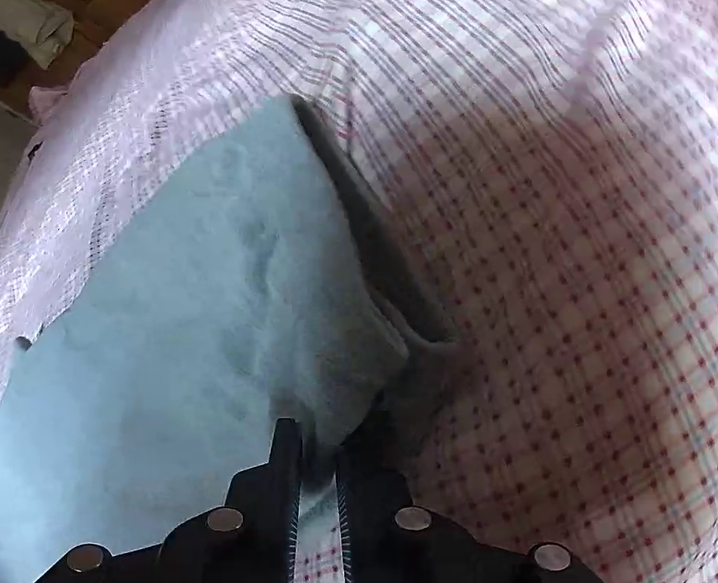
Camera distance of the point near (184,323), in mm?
Approx. 160 mm
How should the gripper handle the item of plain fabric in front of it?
It should pinch a single edge of the fabric gently and lift slowly, taking care not to catch the cloth beneath.
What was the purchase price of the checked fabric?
The photo cannot show its price.
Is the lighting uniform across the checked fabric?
No, part of it is in shadow.
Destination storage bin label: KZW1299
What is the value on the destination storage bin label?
KZW1299
